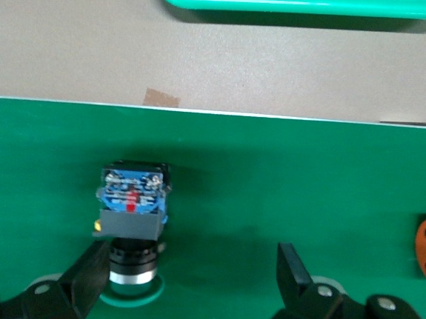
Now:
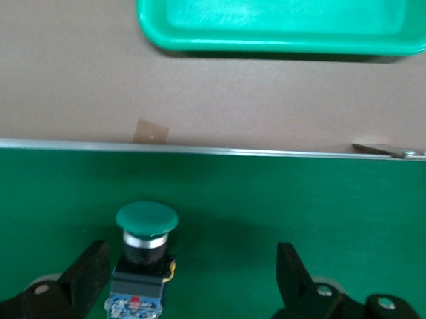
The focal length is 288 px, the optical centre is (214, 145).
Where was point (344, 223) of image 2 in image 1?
[377, 200]
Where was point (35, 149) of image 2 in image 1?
[32, 102]
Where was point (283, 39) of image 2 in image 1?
[308, 0]
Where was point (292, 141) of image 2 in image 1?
[314, 117]
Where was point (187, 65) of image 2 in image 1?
[201, 30]
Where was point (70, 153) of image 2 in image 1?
[70, 108]
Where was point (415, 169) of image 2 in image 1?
out of view
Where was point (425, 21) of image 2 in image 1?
out of view
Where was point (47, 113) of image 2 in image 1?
[50, 79]
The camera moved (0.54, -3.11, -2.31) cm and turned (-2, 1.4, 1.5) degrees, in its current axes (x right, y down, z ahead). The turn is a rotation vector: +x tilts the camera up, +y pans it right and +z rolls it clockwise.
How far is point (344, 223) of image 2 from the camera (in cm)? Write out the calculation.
Match in image 1: (377, 200)
Lens distortion: small
Corrected for the turn = (377, 200) rotated by (2, -1.4, -1.5) degrees = (368, 185)
Parallax in y = 185 - 223 = -38 px
Pixels from centre = 185 - 145 = 40 px
Depth = (focal length * move down - pixels from centre * move ahead) / parallax = (288 * (-3.11) - 40 * (-2.31)) / (-38) = (-895.68 - (-92.4)) / (-38) = -803.28 / (-38) = 21.1 cm
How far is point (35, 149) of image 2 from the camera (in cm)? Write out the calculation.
Match in image 1: (32, 102)
Lens distortion: small
Corrected for the turn = (32, 102) rotated by (2, -1.4, -1.5) degrees = (20, 96)
Parallax in y = 96 - 149 = -53 px
Pixels from centre = 96 - 145 = -49 px
Depth = (focal length * move down - pixels from centre * move ahead) / parallax = (288 * (-3.11) - (-49) * (-2.31)) / (-53) = (-895.68 - 113.19) / (-53) = -1008.87 / (-53) = 19.0 cm
